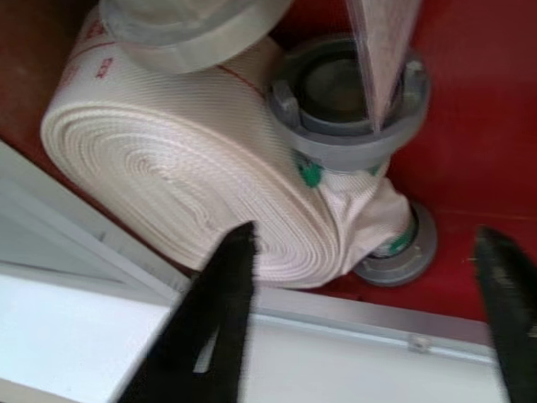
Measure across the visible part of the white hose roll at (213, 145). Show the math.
Physical size ≈ 29.4 cm
Edge pixels: (80, 34), (355, 263)
Apparent size = √((355 - 80)² + (263 - 34)²) = 358 px
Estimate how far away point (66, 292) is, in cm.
63.4
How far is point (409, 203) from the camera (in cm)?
50.4
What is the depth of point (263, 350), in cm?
47.5
